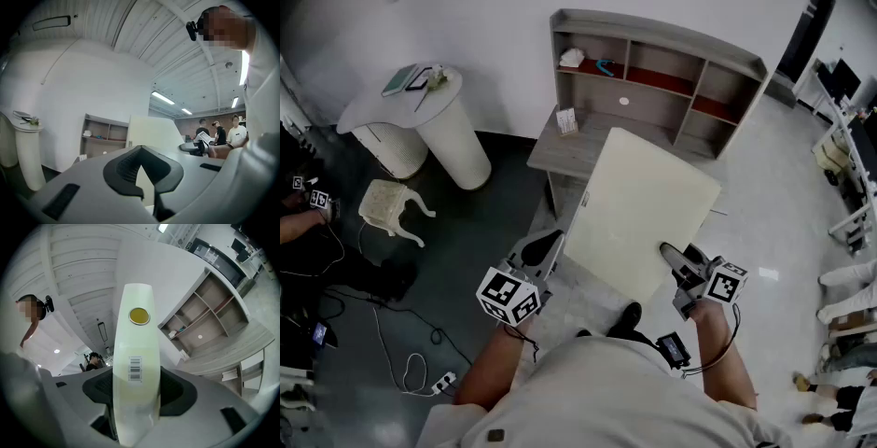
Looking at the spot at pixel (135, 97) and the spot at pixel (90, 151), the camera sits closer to the spot at pixel (90, 151).
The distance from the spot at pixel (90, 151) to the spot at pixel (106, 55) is 1752 millimetres.
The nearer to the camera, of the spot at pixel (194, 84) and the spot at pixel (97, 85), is the spot at pixel (97, 85).
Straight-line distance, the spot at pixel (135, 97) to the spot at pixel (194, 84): 2332 millimetres.
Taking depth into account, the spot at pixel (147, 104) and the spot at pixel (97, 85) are 957 millimetres apart.
